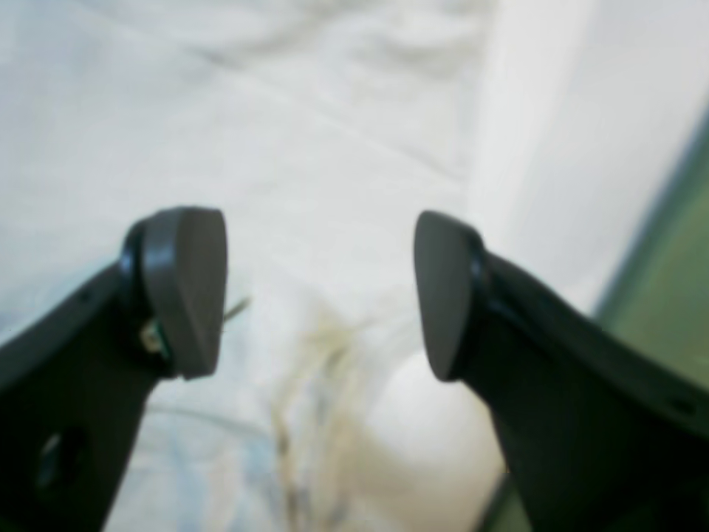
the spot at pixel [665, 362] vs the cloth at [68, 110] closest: cloth at [68, 110]
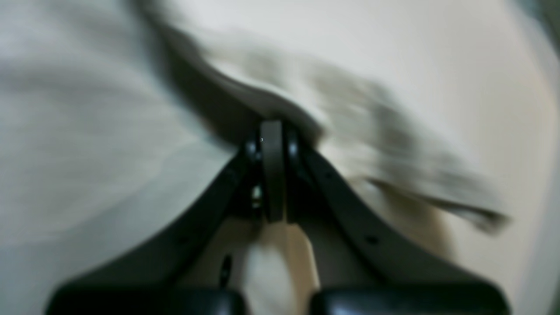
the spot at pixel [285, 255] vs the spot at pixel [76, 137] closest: spot at pixel [76, 137]
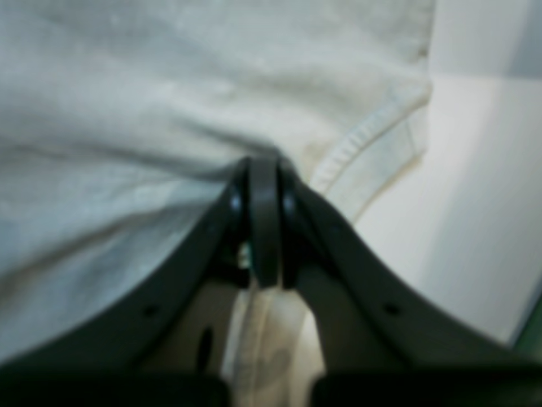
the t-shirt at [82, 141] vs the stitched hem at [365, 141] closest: t-shirt
